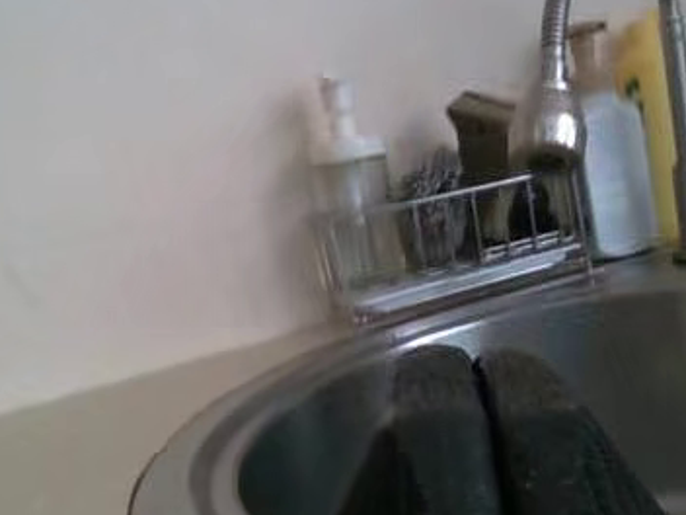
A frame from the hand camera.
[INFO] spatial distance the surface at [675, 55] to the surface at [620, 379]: 240mm
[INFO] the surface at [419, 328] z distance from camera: 564mm
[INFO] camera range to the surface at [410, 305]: 581mm
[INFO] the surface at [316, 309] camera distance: 634mm
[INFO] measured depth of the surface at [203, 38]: 603mm
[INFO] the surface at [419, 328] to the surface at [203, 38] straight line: 265mm
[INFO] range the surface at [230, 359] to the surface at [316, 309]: 82mm
